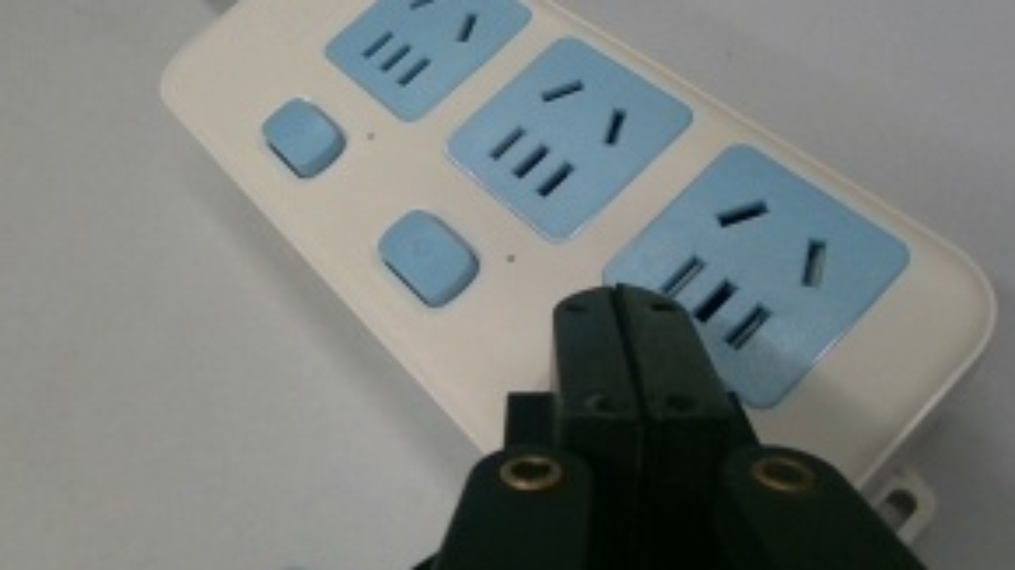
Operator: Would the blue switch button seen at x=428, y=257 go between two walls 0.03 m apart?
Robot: yes
